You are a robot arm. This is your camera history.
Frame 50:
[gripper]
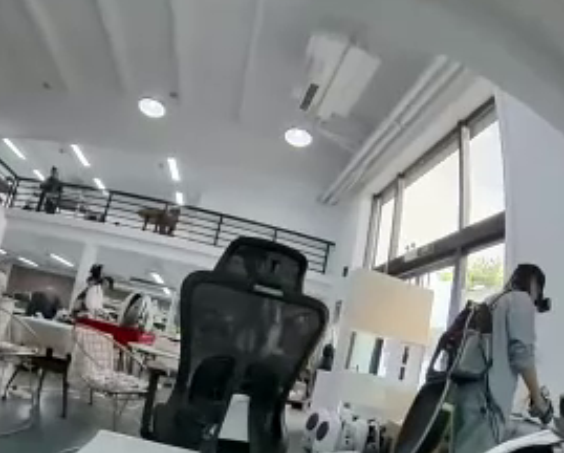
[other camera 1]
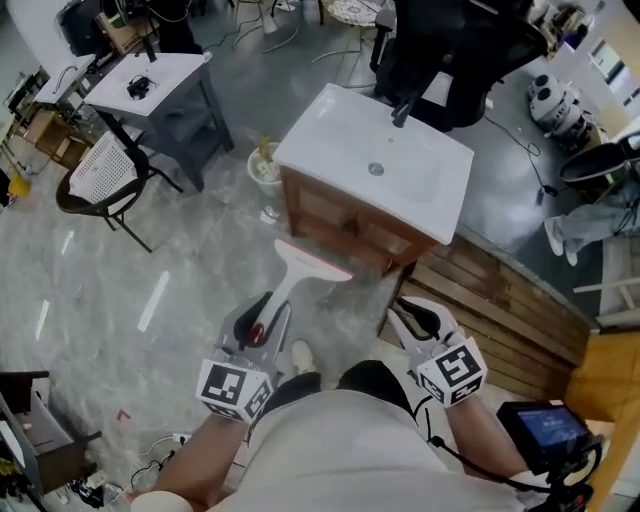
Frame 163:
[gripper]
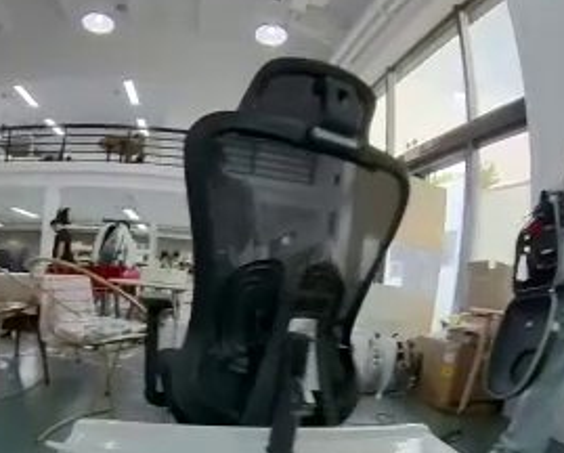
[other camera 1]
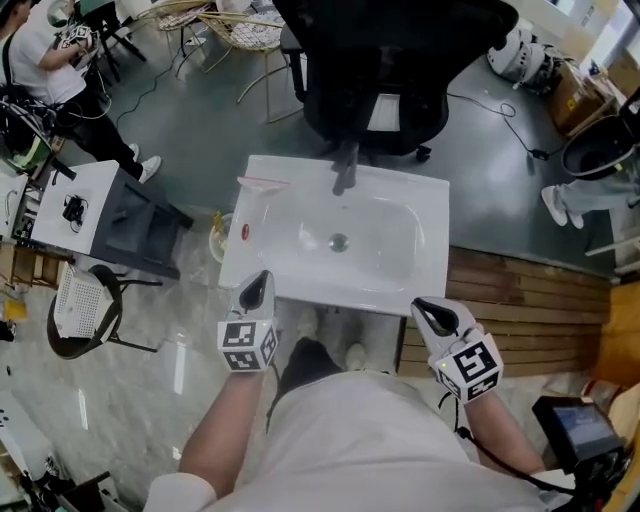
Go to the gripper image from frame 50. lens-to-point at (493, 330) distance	4.1ft
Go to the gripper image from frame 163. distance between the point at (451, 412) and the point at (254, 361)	6.3ft
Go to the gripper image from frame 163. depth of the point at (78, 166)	18.1ft
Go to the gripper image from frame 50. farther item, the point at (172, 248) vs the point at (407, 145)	The point at (172, 248)
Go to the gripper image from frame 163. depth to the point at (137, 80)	18.4ft
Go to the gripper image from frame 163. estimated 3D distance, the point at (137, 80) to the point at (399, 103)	14.7ft
